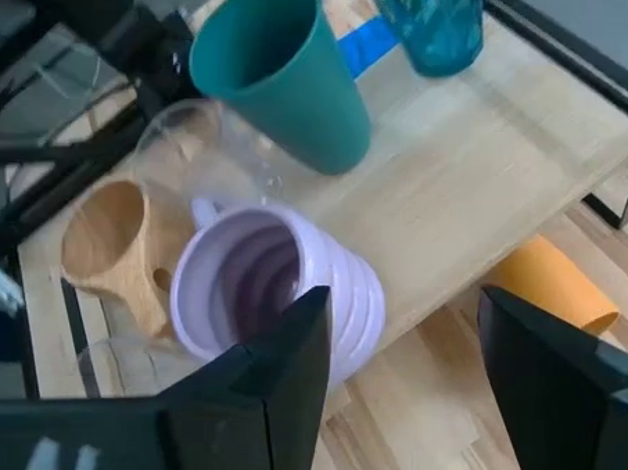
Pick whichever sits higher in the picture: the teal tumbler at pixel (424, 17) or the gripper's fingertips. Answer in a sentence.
The teal tumbler at pixel (424, 17) is higher in the picture.
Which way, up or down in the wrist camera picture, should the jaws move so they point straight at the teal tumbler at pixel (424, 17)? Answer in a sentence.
The gripper, to aim squarely at the teal tumbler at pixel (424, 17), must move in the image up.
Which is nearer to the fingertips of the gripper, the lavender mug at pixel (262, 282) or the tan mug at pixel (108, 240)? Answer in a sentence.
Of the lavender mug at pixel (262, 282) and the tan mug at pixel (108, 240), the manipulator's fingertips sit nearer to the lavender mug.
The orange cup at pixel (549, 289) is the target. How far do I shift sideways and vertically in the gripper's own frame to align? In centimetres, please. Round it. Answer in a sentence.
Aligning the claw with the orange cup at pixel (549, 289) in the gripper's frame takes 13 centimetres right and 11 centimetres down.
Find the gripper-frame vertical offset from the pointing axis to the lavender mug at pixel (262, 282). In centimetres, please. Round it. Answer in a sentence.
In the tool frame, the vertical correction needed to align with the lavender mug at pixel (262, 282) is 7 centimetres down.
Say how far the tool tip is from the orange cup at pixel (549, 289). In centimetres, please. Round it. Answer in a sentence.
Measured at the fingertips, my distance to the orange cup at pixel (549, 289) is 26 centimetres.
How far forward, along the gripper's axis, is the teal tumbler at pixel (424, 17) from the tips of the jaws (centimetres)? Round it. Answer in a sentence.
The gripper's remaining advance to be level with the teal tumbler at pixel (424, 17) is 23 centimetres.
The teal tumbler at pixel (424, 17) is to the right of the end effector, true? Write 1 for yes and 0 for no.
1
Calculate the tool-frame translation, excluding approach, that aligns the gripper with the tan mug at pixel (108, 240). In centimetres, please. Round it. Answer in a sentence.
The alignment correction needed for the tan mug at pixel (108, 240) in the gripper's frame is 22 centimetres left and 8 centimetres down.
